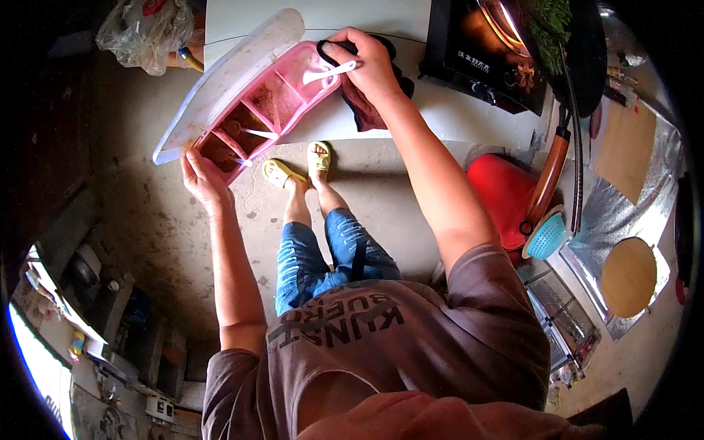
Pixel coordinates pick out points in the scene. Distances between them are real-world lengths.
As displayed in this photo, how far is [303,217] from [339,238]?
0.237 meters

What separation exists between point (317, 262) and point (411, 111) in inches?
21.50

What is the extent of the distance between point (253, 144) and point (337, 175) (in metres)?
0.876

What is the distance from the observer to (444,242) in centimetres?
29.3

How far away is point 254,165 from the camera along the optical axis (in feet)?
3.374

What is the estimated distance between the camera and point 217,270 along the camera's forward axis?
0.318m

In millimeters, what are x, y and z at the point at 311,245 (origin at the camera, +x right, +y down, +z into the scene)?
(-119, 54, 756)

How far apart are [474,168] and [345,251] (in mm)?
1133

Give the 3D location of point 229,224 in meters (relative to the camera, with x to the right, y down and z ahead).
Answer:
(-0.182, -0.007, 0.317)

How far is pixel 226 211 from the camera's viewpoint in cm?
30.7

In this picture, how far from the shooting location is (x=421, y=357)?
0.632 feet

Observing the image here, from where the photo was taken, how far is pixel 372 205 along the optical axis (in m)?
1.373

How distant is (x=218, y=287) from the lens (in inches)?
12.65

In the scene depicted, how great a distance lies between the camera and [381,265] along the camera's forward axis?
60.6 centimetres

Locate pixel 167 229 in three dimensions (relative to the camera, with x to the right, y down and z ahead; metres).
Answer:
(-1.107, 0.000, 1.075)

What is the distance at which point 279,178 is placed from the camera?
1.036 metres
